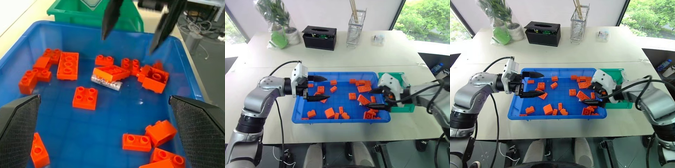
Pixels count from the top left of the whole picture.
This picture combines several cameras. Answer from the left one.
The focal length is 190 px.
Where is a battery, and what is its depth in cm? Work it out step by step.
Location: (105, 83)
Edges: (91, 78), (120, 86)
Size in the image = √((120 − 91)² + (86 − 78)²) = 30 px
Real size ≈ 4.5 cm
Distance from the camera = focal length × real size / size in the image = 190 × 4.5 / 30 = 28.5 cm
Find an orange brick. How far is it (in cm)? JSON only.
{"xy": [111, 72], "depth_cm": 27.6}
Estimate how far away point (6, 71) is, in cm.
22.8
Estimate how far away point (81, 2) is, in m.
0.401
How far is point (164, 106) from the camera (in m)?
0.261
